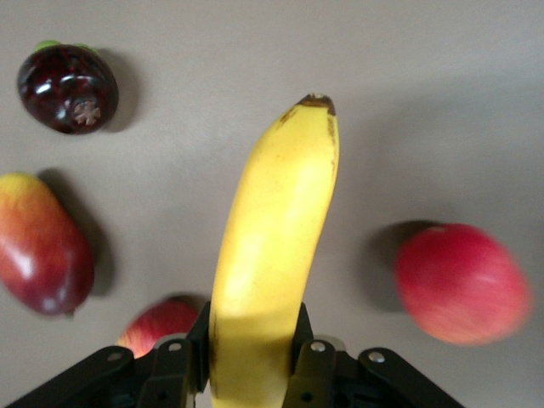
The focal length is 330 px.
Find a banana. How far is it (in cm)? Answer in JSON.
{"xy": [286, 186], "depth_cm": 11.3}
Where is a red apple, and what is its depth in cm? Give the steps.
Pixel: (465, 292)
Edge pixels: (407, 312), (514, 259)
Size in pixels = √((514 - 407)² + (312 - 259)²) = 119 px
True size ≈ 7.0 cm
Depth = focal length · true size / size in pixels = 330 · 7.0 / 119 = 19.4 cm
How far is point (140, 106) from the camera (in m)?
0.25
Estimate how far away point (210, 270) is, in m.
0.28
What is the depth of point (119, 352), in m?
0.11
